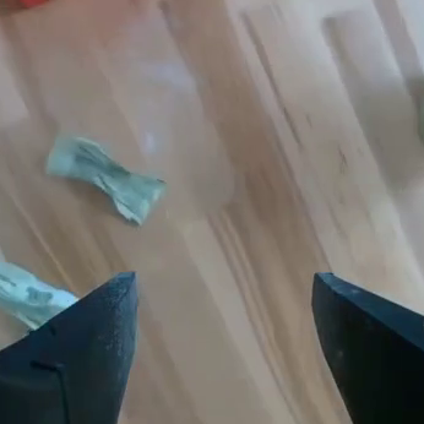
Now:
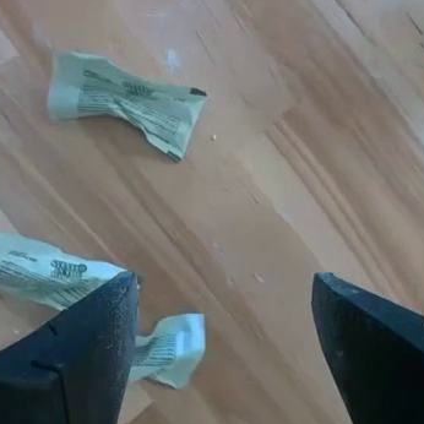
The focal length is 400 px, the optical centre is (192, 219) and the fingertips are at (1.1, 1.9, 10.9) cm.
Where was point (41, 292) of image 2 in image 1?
[16, 309]
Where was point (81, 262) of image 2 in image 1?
[49, 291]
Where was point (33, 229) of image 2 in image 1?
[17, 258]
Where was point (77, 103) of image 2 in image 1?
[69, 169]
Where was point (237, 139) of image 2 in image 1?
[184, 218]
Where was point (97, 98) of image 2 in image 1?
[85, 170]
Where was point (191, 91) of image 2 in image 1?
[157, 180]
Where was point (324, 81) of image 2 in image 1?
[262, 186]
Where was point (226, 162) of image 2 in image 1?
[171, 233]
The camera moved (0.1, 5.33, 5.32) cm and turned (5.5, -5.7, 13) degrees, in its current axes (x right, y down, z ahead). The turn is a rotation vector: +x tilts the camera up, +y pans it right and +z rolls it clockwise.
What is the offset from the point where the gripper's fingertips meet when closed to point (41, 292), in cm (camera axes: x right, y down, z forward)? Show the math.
Match in image 1: (16, 309)
Lens distortion: small
With the camera's turn undone = (16, 309) rotated by (-5.5, 5.7, -13) degrees = (85, 379)
Shift in y = 379 - 292 = 87 px
Pixels from centre = 379 - 219 = 160 px
Depth = (focal length * move down - pixels from centre * move ahead) / shift = (400 * 5.33 - 160 * 5.32) / 87 = (2132 - 851.2) / 87 = 1280.8 / 87 = 14.7 cm
Right of the camera = (x - centre x) * depth / focal length = (41 - 192) * 14.7 / 400 = -5.5 cm
Down from the camera = (y - centre y) * depth / focal length = (292 - 219) * 14.7 / 400 = 2.7 cm
From the fingertips = (right, down, depth) - fingertips = (-5.5, 2.7, 14.7) - (1.1, 1.9, 10.9) = (-6.6, 0.8, 3.8) cm
Is that point where the fingertips would close? no
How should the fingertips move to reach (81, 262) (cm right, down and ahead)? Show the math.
Match in image 1: (49, 291)
Lens distortion: small
With the camera's turn undone = (49, 291) rotated by (-5.5, 5.7, -13) degrees = (113, 355)
Shift in y = 355 - 262 = 93 px
Pixels from centre = 355 - 219 = 136 px
Depth = (focal length * move down - pixels from centre * move ahead) / shift = (400 * 5.33 - 136 * 5.32) / 93 = (2132 - 723.52) / 93 = 1408.48 / 93 = 15.1 cm
Right of the camera = (x - centre x) * depth / focal length = (81 - 192) * 15.1 / 400 = -4.2 cm
Down from the camera = (y - centre y) * depth / focal length = (262 - 219) * 15.1 / 400 = 1.6 cm
From the fingertips = (right, down, depth) - fingertips = (-4.2, 1.6, 15.1) - (1.1, 1.9, 10.9) = (-5.3, -0.3, 4.2) cm
Is that point where the fingertips would close? no
